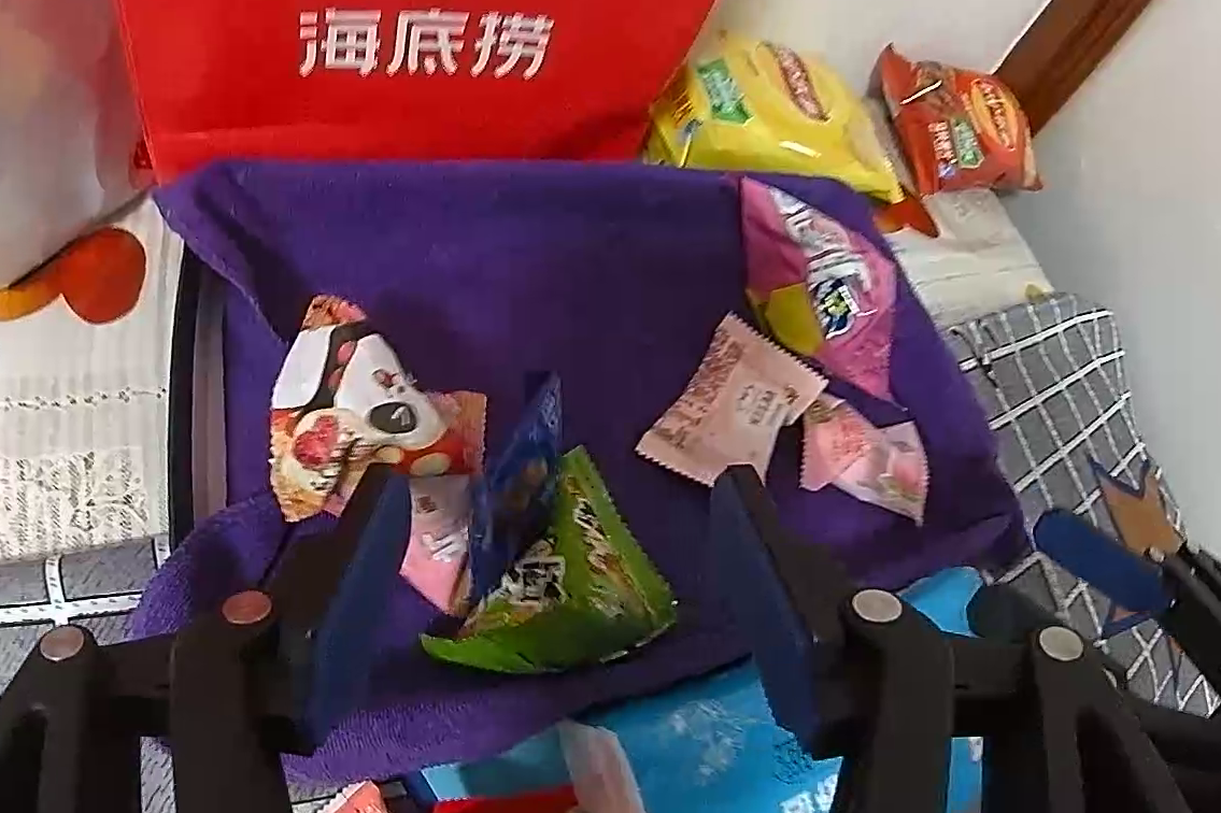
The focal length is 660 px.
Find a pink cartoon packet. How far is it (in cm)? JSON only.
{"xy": [748, 389], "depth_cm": 26.2}
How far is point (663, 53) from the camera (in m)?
0.26
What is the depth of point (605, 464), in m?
0.25
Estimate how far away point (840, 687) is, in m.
0.07
